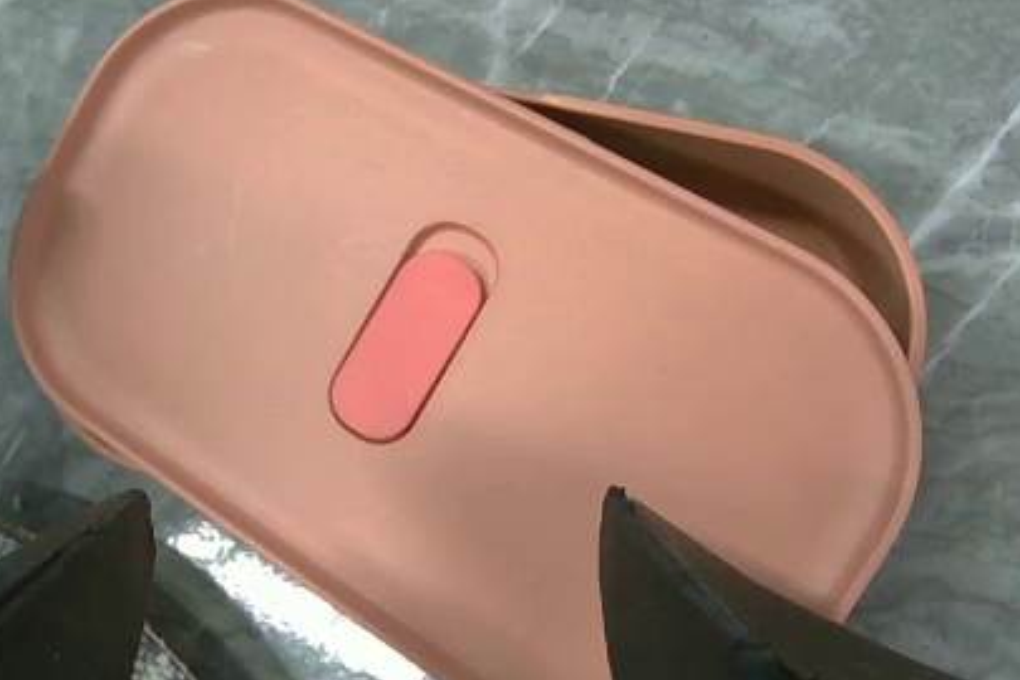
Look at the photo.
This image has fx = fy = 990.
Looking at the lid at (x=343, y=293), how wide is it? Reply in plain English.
Edge to edge, the lid at (x=343, y=293) spans 102 millimetres.

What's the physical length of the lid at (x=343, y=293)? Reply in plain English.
The overall length of the lid at (x=343, y=293) works out to 188 millimetres.

